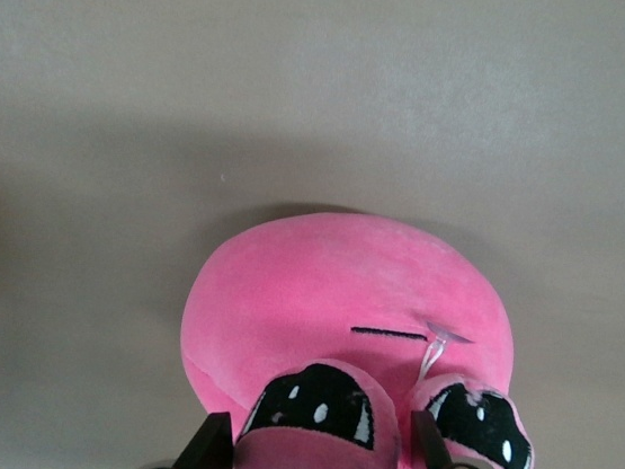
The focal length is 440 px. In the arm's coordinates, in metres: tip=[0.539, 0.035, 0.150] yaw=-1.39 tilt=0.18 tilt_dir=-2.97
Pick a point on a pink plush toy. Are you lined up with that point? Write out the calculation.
Pink plush toy: at (330, 325)
Going straight down, the gripper lands at: (320, 428)
Error right in the image ~ 0.002 m
Error up in the image ~ 0.019 m
Image right, in the arm's axes = (cos(yaw), sin(yaw)) = (cos(-1.39), sin(-1.39)) = (0.180, -0.984)
Image up, in the arm's axes = (-sin(yaw), cos(yaw)) = (0.984, 0.180)
Move = error right * image right + error up * image up = 0.002 * (0.180, -0.984) + 0.019 * (0.984, 0.180) = (0.019, 0.001) m
Goal = tip + move = (0.539, 0.035) + (0.019, 0.001) = (0.558, 0.036) m
Length of the move = sqrt(0.019**2 + 0.001**2) = 0.019 m
Lined up (within 0.02 m)? 0.019 < 0.02, so yes
